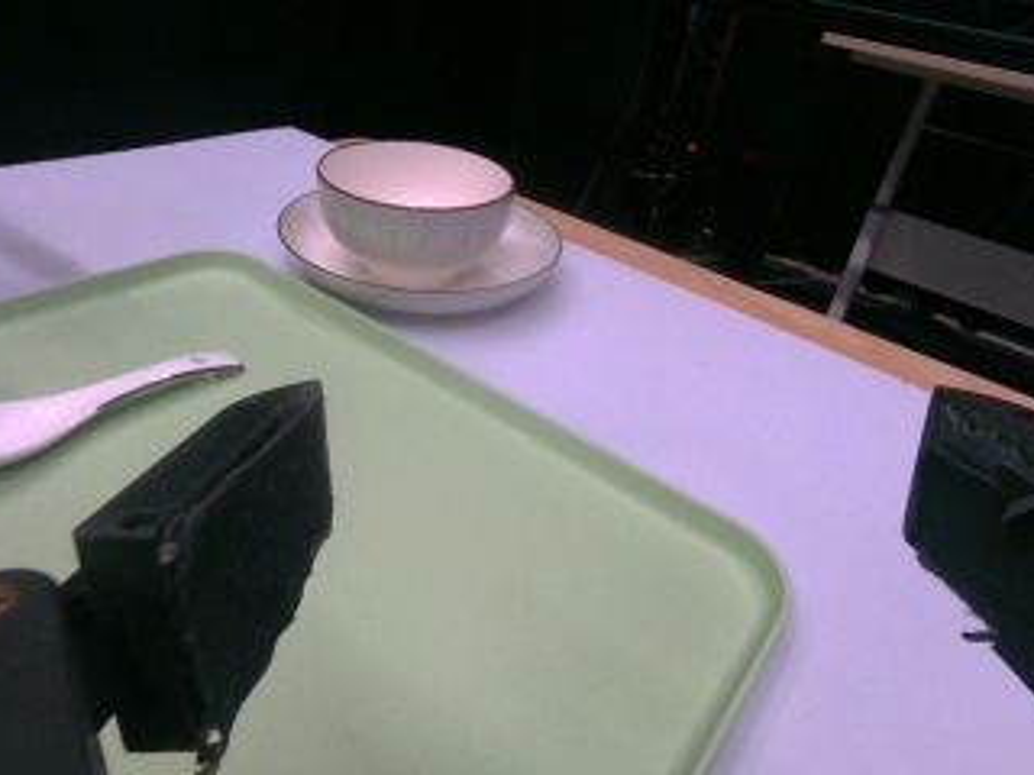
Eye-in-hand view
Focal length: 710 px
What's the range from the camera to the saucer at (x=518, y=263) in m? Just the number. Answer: 0.46
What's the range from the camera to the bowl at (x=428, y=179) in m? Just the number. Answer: 0.46
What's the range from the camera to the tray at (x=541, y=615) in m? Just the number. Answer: 0.25
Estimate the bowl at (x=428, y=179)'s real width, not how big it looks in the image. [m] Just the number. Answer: 0.10
